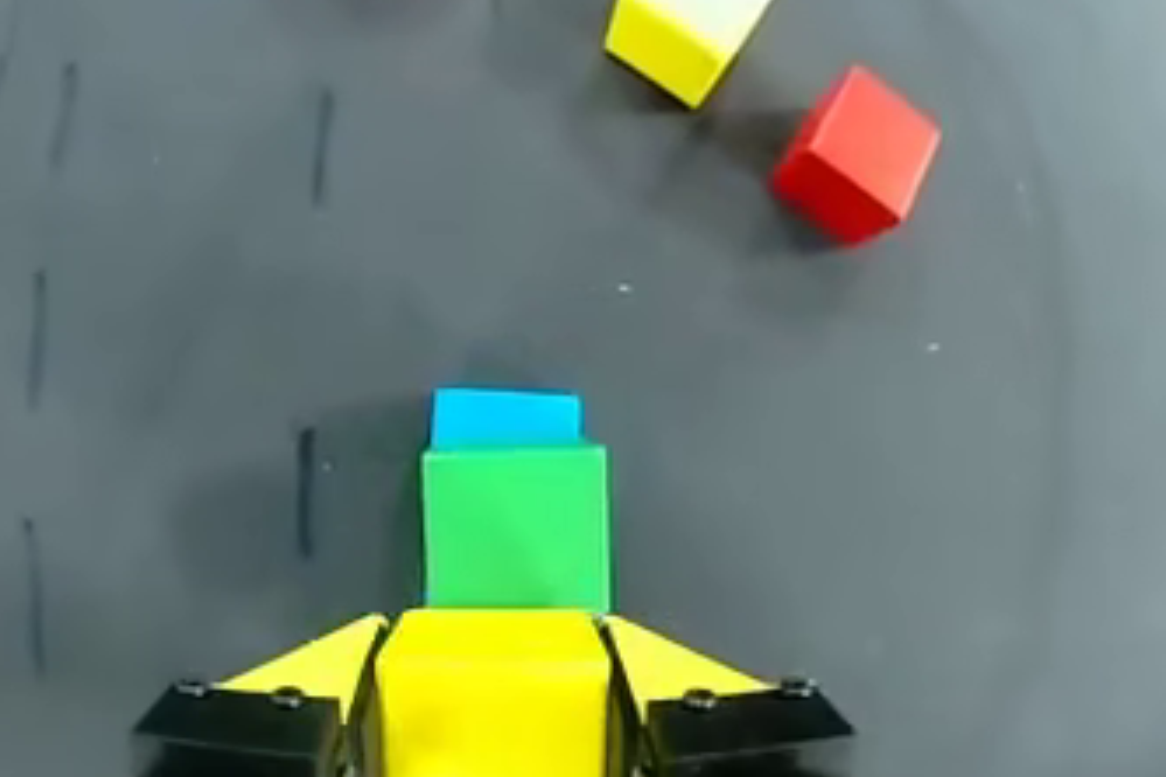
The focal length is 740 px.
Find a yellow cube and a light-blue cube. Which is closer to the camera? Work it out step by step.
Yellow cube: pixel (488, 726), depth ≈ 8.7 cm
Light-blue cube: pixel (505, 418), depth ≈ 15.1 cm
Comparison: 8.7 < 15.1
Closer to the camera: yellow cube
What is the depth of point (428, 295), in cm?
18.3
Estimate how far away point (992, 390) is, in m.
0.18
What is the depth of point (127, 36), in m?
0.19
